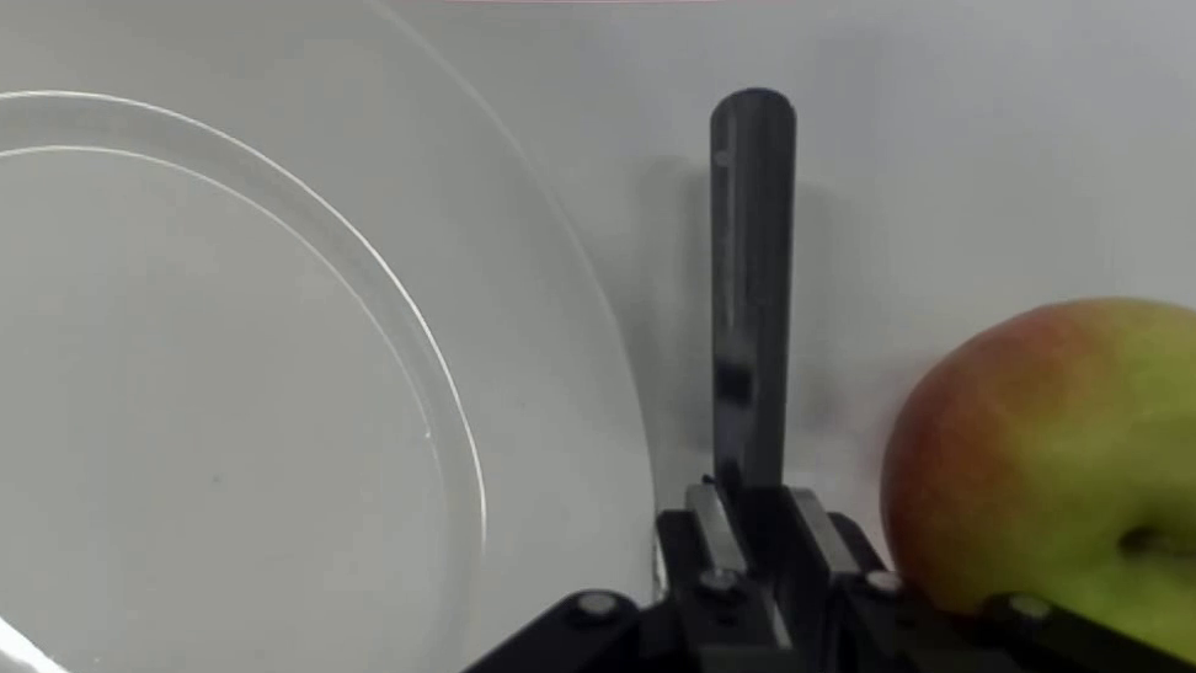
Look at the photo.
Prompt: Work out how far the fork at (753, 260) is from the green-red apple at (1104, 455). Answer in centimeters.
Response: 6.9 cm.

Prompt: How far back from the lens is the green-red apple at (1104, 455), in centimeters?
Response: 12.3 cm.

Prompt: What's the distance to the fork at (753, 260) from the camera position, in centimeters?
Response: 16.2 cm.

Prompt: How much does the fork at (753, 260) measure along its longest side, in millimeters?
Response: 77 mm.

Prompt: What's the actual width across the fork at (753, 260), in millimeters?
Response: 15 mm.

